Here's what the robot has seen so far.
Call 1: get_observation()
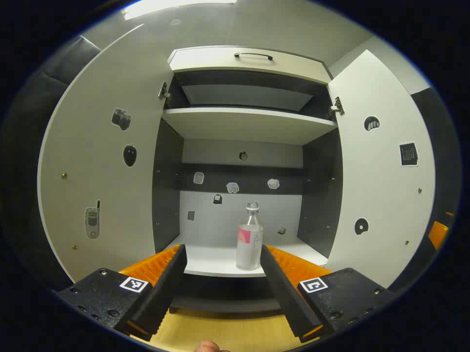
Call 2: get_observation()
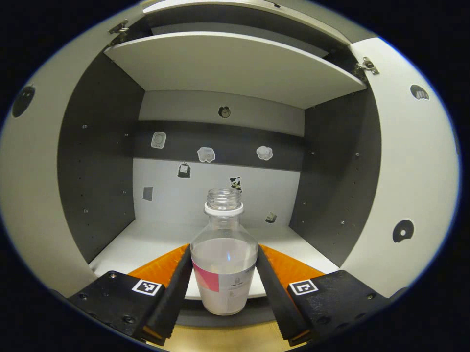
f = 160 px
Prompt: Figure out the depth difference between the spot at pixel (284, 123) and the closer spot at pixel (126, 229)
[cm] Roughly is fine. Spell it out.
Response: Eleven centimetres.

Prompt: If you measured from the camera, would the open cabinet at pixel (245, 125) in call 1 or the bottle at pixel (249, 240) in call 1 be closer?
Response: The bottle.

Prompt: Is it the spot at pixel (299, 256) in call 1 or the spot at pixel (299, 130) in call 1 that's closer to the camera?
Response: The spot at pixel (299, 256) in call 1.

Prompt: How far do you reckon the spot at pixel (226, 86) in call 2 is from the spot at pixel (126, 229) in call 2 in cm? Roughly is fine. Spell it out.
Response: Forty-eight centimetres.

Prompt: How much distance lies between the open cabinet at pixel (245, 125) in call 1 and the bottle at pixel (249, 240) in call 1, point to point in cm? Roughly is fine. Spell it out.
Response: Thirty-five centimetres.

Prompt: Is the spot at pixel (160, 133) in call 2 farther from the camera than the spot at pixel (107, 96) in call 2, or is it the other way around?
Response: The spot at pixel (160, 133) in call 2.

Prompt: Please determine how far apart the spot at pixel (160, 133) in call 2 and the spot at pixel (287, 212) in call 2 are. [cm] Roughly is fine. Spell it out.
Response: Forty-five centimetres.

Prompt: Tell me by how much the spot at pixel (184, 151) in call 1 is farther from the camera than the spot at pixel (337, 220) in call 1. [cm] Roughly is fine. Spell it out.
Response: Twenty-four centimetres.

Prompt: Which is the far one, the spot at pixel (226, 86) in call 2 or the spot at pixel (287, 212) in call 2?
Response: The spot at pixel (287, 212) in call 2.

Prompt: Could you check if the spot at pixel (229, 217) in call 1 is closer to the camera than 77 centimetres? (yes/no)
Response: Yes.

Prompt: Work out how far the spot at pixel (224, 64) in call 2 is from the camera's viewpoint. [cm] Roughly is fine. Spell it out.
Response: Twenty-three centimetres.

